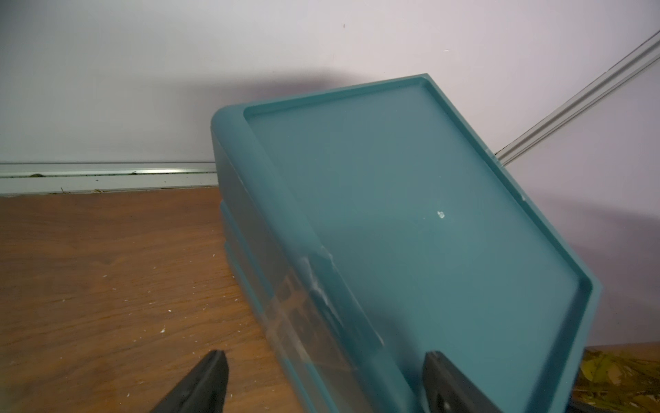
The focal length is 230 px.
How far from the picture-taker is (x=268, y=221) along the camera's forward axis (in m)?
0.103

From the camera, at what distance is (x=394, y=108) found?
0.557 ft

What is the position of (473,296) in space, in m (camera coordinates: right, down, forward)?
(0.079, 0.040, 0.127)

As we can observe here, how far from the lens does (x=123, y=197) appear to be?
0.972 ft

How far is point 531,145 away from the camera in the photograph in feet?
1.730

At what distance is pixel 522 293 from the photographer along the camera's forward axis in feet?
0.463

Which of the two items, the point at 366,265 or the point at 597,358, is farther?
the point at 597,358

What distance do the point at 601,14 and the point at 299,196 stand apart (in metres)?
0.481

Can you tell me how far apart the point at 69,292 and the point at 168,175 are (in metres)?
0.160

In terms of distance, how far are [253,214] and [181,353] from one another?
0.750 ft

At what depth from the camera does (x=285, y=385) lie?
268 millimetres

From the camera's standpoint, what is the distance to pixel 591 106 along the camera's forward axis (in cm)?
44.3

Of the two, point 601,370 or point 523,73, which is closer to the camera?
point 523,73

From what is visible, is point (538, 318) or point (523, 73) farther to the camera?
point (523, 73)

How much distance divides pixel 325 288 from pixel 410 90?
169 millimetres

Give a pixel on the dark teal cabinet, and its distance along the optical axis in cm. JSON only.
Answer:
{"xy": [411, 214], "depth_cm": 13.5}

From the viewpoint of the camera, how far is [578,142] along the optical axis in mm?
471

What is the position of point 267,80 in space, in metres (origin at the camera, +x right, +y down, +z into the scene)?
(-0.071, -0.146, 0.263)
